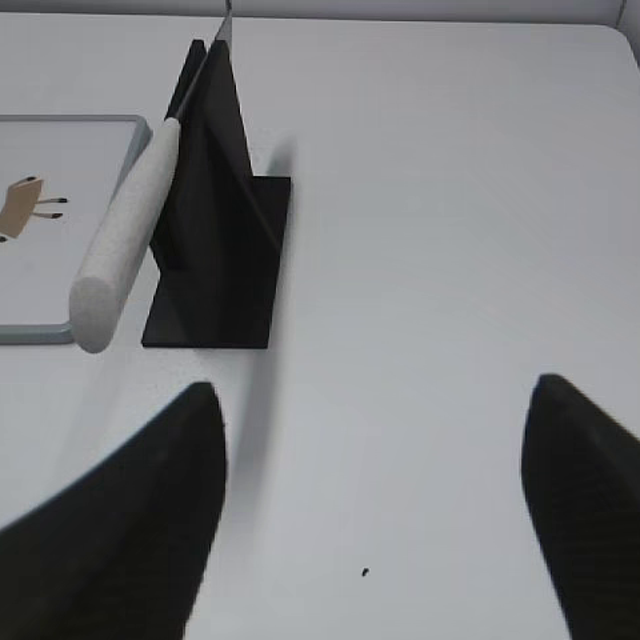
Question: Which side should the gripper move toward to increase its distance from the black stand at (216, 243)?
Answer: right

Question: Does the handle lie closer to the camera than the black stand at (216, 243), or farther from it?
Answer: closer

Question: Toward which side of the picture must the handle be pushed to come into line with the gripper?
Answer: right

